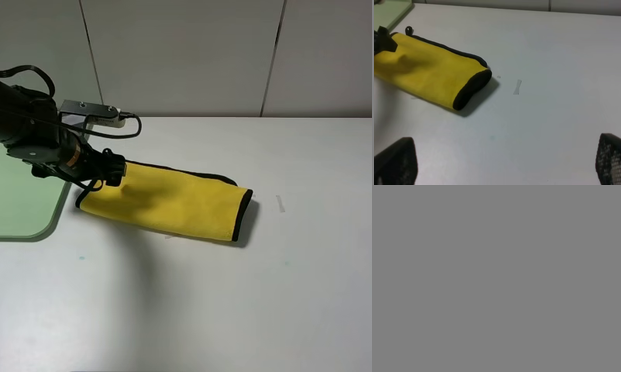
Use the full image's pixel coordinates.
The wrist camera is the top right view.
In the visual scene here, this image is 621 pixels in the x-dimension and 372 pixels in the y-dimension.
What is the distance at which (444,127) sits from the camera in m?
0.406

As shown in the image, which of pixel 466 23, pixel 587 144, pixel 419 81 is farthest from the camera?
pixel 466 23

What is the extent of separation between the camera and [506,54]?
51.1 cm

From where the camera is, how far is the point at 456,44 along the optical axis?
0.552 meters

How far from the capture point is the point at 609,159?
113 millimetres

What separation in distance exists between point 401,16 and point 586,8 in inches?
19.24

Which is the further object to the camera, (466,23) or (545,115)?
(466,23)

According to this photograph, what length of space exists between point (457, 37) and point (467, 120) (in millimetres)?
244

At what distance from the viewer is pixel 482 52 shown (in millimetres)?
525

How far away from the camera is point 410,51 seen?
486 mm

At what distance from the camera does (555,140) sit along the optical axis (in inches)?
14.56

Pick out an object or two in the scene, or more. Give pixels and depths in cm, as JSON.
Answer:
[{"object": "towel", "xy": [432, 73], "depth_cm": 45.3}]

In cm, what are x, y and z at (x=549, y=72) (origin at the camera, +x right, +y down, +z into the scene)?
(10.1, -3.9, 46.4)

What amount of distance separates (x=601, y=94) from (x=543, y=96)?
101 mm

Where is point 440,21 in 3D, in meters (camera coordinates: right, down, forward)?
(-0.151, -0.186, 0.621)

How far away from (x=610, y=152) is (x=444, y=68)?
386 mm

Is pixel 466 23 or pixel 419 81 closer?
pixel 419 81

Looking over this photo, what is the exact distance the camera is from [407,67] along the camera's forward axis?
1.553 ft
